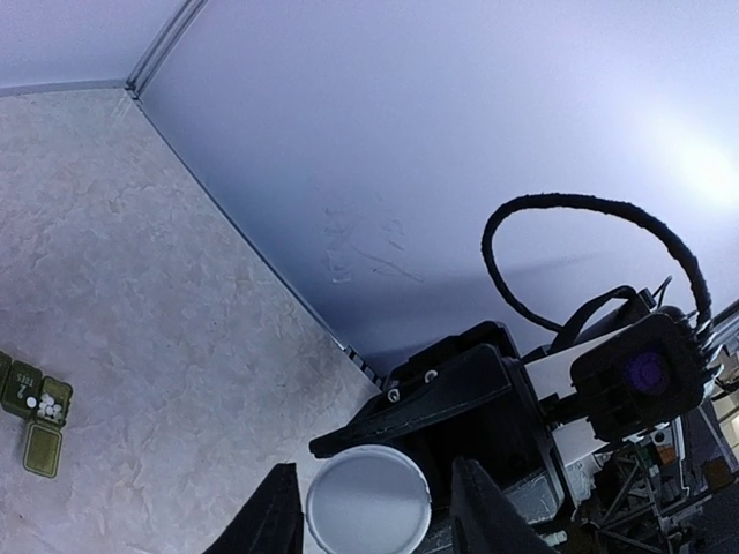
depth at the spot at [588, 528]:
261.1 centimeters.
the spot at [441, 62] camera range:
53.0 centimeters.
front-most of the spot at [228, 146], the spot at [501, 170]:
The spot at [501, 170].
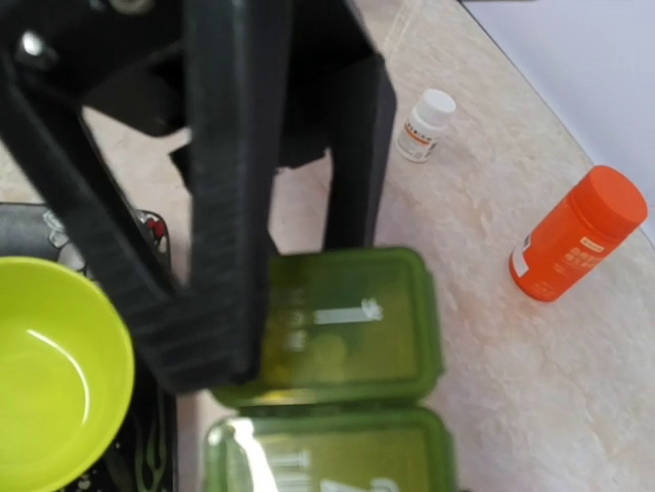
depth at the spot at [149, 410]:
24.2 centimeters.
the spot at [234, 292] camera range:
7.2 centimeters.
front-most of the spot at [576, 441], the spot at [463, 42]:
The spot at [576, 441].
